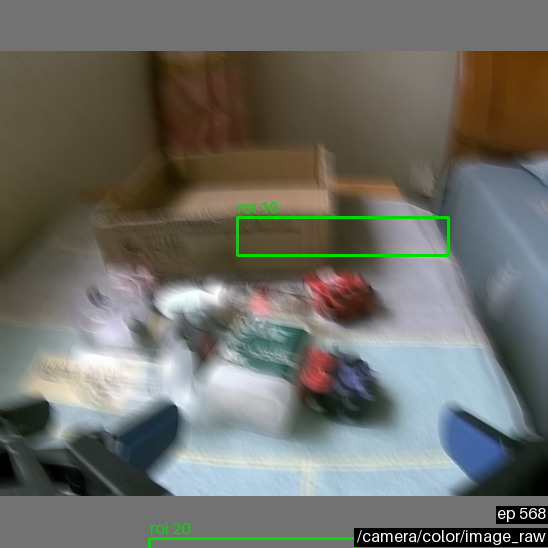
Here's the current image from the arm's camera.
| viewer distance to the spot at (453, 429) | 11.5 cm |
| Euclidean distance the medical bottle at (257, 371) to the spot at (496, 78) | 122.3 cm |
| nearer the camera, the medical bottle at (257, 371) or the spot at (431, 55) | the medical bottle at (257, 371) |
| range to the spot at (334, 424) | 27.8 cm |
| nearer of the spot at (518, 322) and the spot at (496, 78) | the spot at (518, 322) |
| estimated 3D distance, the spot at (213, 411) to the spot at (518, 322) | 66.5 cm |
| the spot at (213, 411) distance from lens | 28.1 cm |
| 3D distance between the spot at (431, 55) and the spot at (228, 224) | 117.8 cm |
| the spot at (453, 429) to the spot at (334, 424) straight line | 17.4 cm |
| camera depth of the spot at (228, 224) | 39.7 cm |
